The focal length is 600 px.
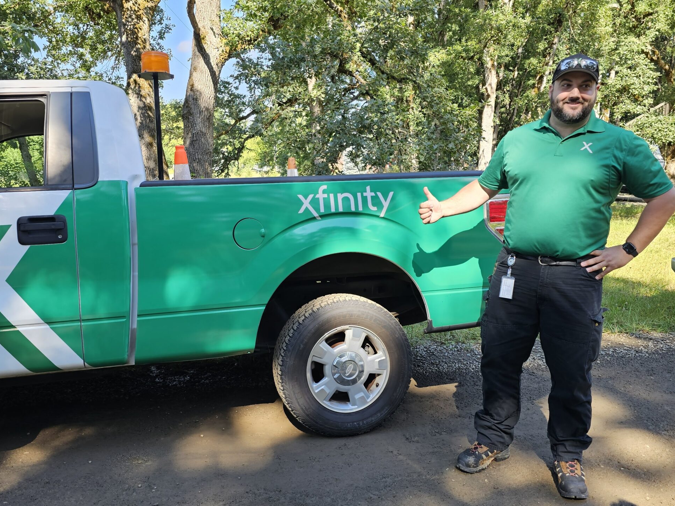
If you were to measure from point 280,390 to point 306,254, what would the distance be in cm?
76

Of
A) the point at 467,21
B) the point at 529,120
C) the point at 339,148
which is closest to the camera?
the point at 339,148

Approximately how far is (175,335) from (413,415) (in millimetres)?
1581

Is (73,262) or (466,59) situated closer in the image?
(73,262)

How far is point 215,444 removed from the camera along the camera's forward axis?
3.30 metres

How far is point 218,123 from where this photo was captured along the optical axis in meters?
18.2

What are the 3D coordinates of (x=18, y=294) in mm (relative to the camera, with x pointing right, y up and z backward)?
(-1494, -192, -2738)

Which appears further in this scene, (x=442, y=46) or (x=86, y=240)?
(x=442, y=46)

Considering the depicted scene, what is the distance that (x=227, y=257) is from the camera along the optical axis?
9.98 feet

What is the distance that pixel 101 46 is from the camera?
19.4 metres

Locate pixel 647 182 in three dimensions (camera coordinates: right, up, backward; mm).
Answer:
(1353, 310, -2645)

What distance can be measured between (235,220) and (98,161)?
73 cm

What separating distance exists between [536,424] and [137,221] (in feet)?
8.41

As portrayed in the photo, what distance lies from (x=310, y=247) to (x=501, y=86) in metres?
23.5

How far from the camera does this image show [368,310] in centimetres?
331

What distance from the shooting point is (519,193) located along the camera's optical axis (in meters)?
2.84

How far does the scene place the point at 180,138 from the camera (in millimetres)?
34324

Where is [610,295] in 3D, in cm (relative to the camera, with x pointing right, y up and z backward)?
(314, -50, -697)

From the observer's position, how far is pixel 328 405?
10.9 ft

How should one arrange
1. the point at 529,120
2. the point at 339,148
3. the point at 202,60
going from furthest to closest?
the point at 529,120, the point at 202,60, the point at 339,148

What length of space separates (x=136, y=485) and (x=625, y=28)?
16.4 meters

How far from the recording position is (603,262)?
8.72ft

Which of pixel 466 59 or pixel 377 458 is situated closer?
pixel 377 458
